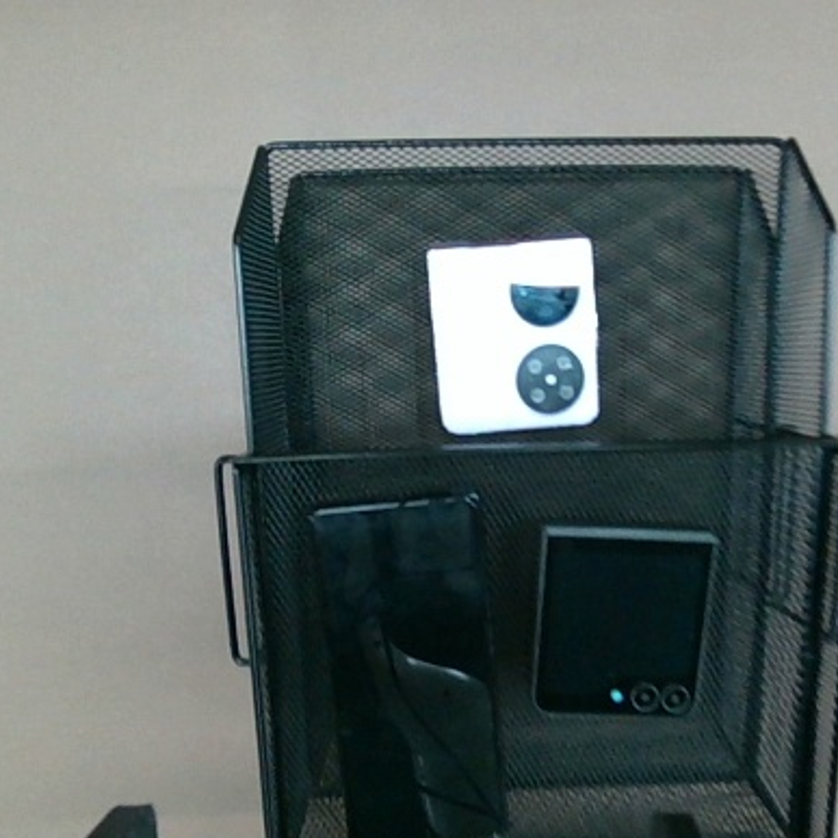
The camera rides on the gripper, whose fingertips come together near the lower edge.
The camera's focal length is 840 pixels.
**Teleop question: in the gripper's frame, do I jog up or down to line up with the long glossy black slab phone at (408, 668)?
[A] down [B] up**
A

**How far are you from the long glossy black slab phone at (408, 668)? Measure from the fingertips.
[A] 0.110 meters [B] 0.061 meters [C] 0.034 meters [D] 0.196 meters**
D

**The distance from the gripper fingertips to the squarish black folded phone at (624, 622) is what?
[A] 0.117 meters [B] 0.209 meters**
B

